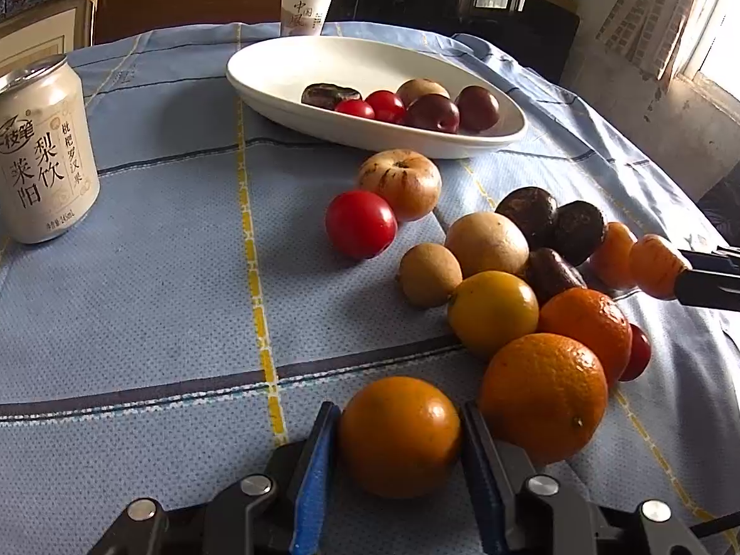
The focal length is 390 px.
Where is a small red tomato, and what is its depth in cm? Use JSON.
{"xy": [359, 217], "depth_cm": 16.4}
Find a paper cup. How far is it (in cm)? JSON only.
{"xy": [303, 5], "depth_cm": 35.5}
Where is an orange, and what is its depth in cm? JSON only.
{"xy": [544, 391], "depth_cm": 11.4}
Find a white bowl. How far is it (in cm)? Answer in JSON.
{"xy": [269, 73], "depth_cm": 27.7}
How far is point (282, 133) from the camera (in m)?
0.235
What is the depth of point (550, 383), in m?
0.114
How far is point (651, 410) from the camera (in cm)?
16.7
